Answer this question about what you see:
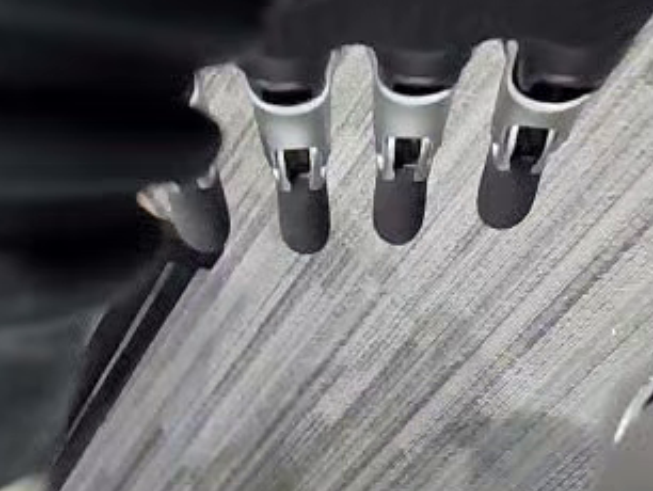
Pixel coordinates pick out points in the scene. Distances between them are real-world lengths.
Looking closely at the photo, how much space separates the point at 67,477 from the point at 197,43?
1076 millimetres

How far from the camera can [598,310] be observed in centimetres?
60.4

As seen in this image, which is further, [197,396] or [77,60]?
[197,396]

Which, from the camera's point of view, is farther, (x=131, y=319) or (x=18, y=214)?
(x=131, y=319)

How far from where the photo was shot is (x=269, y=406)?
2.562 feet

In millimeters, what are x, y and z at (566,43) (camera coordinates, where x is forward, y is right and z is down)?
(91, 31, -26)

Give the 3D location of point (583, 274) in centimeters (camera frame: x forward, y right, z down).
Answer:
(61.8, 23.8, 2.9)

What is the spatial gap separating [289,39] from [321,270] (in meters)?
0.694

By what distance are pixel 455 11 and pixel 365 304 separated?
25.99 inches

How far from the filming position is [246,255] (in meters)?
0.840

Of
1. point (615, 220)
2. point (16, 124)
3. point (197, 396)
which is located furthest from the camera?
point (197, 396)

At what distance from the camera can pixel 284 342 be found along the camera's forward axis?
2.579ft

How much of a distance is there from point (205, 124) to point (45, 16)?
20mm

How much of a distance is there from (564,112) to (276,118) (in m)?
0.058

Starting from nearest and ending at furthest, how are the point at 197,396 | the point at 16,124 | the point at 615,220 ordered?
the point at 16,124 → the point at 615,220 → the point at 197,396

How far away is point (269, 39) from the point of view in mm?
78

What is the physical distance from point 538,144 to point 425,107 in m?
0.026

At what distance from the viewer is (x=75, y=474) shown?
963 millimetres

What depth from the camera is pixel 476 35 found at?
0.088 metres

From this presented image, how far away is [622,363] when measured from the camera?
1.920ft

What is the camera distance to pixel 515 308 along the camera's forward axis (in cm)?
64.4

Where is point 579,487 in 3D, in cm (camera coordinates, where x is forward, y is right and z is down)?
(58.0, 23.2, 22.2)
